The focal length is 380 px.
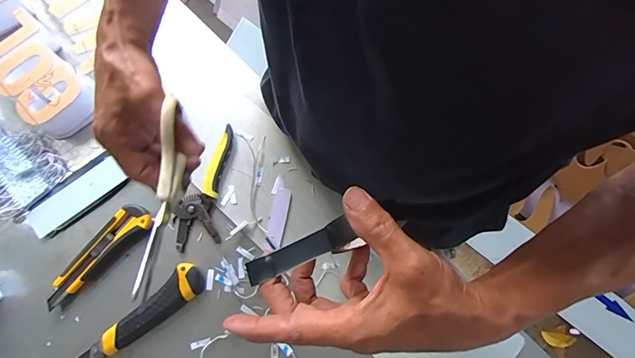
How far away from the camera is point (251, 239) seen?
488mm

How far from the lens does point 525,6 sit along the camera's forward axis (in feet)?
0.652

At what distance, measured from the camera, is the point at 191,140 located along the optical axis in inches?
13.13

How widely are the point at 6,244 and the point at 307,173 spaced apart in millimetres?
409

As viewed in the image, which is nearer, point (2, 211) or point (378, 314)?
point (378, 314)

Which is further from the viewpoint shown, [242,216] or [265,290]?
[242,216]

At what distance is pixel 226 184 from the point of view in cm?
50.5

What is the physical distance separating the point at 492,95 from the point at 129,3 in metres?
0.309

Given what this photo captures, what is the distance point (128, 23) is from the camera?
0.331 m

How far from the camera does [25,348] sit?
18.13 inches

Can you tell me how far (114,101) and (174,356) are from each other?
0.310 metres

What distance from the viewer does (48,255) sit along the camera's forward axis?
488 millimetres

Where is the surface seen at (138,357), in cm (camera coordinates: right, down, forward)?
(-21.7, 21.6, 45.7)

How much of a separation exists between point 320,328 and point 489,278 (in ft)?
0.403

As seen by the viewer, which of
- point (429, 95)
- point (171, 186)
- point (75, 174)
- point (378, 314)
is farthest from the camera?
point (75, 174)

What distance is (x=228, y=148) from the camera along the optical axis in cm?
51.2

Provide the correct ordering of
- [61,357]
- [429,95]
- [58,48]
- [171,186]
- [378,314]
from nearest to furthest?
1. [378,314]
2. [429,95]
3. [171,186]
4. [61,357]
5. [58,48]

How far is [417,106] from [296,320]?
16.9 centimetres

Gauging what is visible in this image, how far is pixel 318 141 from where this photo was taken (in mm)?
356

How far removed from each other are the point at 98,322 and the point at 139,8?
14.65 inches

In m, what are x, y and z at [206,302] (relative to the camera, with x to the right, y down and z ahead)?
(-0.139, 0.154, 0.472)

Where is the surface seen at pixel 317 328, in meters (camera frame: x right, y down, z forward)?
(0.000, 0.095, 0.239)

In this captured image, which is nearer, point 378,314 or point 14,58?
point 378,314
